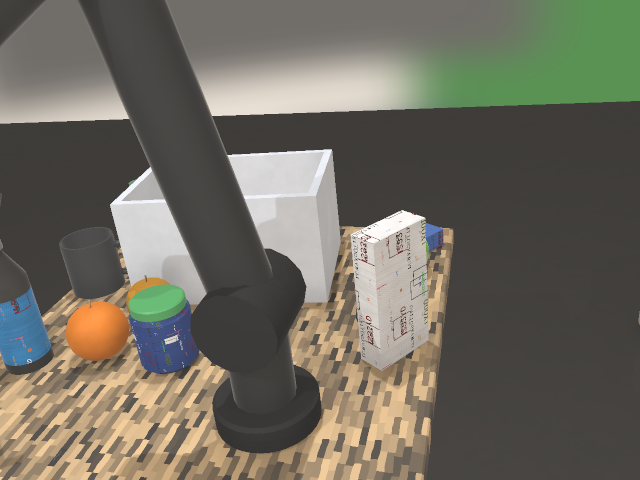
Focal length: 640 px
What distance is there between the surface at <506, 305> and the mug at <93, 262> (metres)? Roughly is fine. 1.9
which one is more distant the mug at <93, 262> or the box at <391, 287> mug
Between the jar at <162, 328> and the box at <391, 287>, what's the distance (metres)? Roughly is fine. 0.3
